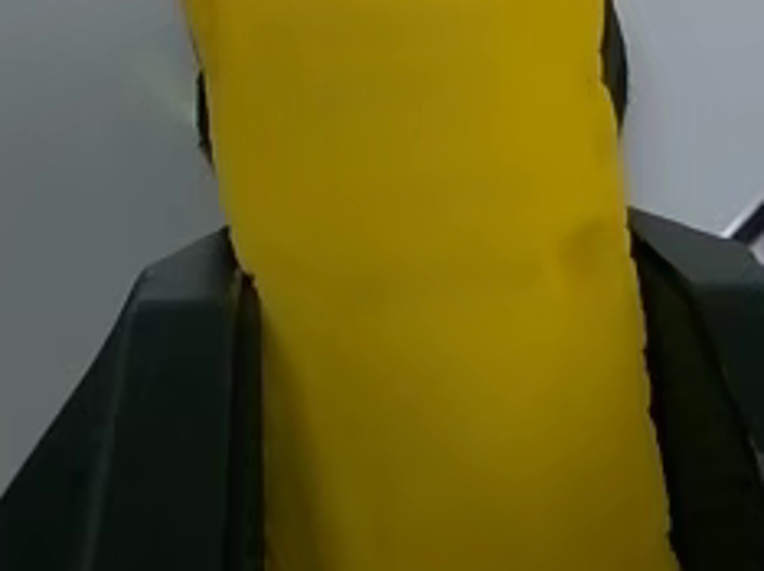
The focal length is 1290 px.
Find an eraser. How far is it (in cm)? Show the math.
Position in the image: (455, 354)
Edge pixels: (267, 379), (643, 336)
Span in the image = sqrt((643 - 267)**2 + (379 - 336)**2) = 378 px
Actual span ~ 2.4 cm
Depth = focal length * actual span / span in the image = 1290 * 2.4 / 378 = 8.2 cm
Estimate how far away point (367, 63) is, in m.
0.087
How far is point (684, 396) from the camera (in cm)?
7.7
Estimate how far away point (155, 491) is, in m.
0.067
